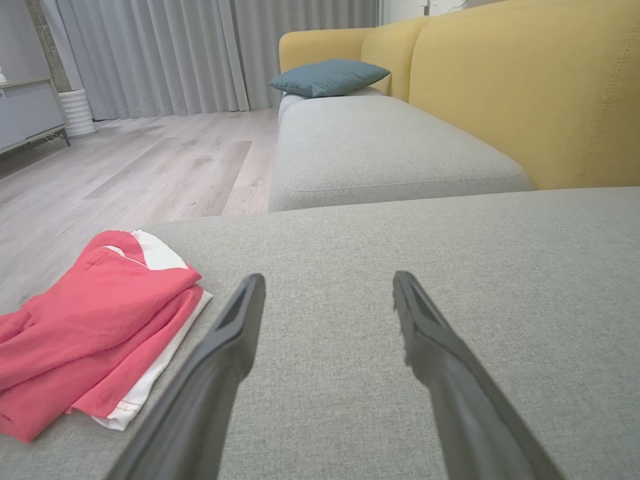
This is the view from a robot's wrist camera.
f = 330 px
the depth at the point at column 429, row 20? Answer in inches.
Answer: Measured from the camera, the point at column 429, row 20 is 55.4 in away.
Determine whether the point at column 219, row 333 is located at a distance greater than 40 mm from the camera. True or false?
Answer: true
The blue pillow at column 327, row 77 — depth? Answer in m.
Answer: From where the picture was taken, the blue pillow at column 327, row 77 is about 1.617 m away.
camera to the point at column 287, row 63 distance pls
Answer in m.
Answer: Measured from the camera, the point at column 287, row 63 is 2.636 m away.
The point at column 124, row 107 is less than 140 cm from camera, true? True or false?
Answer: false
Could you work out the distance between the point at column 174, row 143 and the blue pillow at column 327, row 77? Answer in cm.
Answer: The distance from the point at column 174, row 143 to the blue pillow at column 327, row 77 is 140.6 cm.
